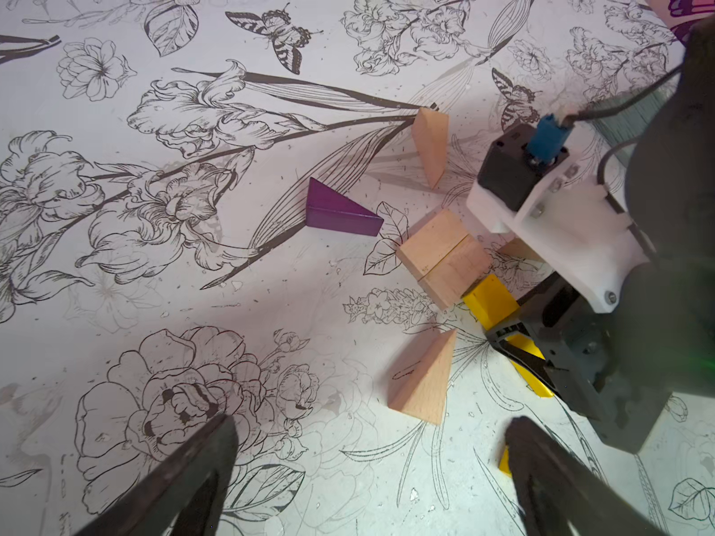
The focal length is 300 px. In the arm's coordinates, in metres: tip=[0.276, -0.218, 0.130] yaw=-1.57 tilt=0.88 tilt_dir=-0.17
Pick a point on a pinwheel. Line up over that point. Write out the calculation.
Pinwheel: at (444, 258)
Spot straight below the gripper: (339, 414)
Error right in the picture ≈ 0.079 m
Error up in the picture ≈ 0.106 m
Picture right, in the arm's axes = (cos(yaw), sin(yaw)) = (cos(-1.57), sin(-1.57)) = (0.001, -1.000)
Picture up, in the arm's axes = (-sin(yaw), cos(yaw)) = (1.000, 0.001)
Move = error right · picture right + error up · picture up = 0.079 · (0.001, -1.000) + 0.106 · (1.000, 0.001) = (0.106, -0.079) m
Target = tip + move = (0.276, -0.218) + (0.106, -0.079) = (0.382, -0.297) m
Distance to move = √(0.106² + (-0.079)²) = 0.132 m
Lined up before moving (within 0.02 m)? 0.132 ≥ 0.02, so no
